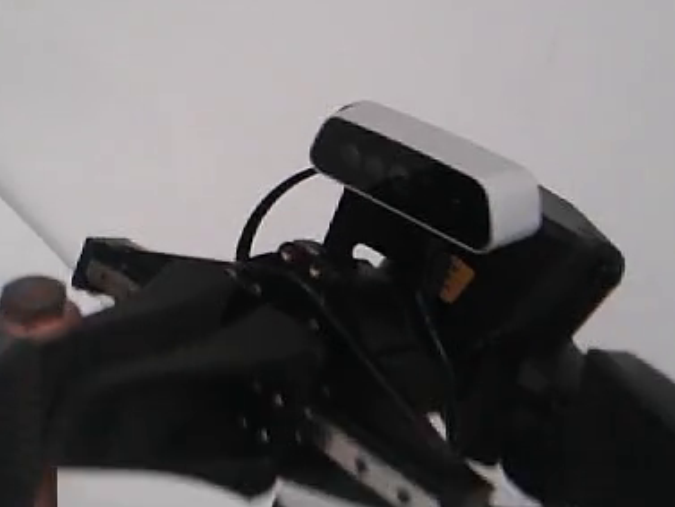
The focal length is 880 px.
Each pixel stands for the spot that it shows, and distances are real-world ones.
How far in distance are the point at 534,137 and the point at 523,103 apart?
2.9 centimetres

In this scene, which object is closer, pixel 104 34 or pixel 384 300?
pixel 384 300

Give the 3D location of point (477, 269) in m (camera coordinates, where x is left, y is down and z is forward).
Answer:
(-0.046, 0.005, 0.294)

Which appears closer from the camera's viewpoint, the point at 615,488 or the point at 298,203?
the point at 615,488

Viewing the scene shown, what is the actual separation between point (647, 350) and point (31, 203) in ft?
1.863

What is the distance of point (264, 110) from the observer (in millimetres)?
761

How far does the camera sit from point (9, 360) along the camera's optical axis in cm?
10.8

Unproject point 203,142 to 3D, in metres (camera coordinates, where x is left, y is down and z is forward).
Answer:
(0.120, -0.099, 0.781)

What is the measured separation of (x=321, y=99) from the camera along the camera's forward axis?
748mm

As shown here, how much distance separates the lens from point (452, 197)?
25.7 centimetres

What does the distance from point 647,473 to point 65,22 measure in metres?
0.778

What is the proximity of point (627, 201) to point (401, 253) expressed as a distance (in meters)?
0.475

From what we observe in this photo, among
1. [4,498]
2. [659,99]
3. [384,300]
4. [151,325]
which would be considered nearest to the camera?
[4,498]

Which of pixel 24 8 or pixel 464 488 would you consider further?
pixel 24 8

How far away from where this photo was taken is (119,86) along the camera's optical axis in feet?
2.591

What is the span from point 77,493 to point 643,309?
0.457m

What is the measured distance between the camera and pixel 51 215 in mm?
838

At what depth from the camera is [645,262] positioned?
726mm

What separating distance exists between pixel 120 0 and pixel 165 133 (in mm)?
125

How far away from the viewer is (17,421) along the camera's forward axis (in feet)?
0.361

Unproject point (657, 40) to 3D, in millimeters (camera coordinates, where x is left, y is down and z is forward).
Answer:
(-248, -166, 688)

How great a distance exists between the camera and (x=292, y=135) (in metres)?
0.760

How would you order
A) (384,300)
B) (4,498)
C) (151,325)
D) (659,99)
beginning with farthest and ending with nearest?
(659,99) → (384,300) → (151,325) → (4,498)
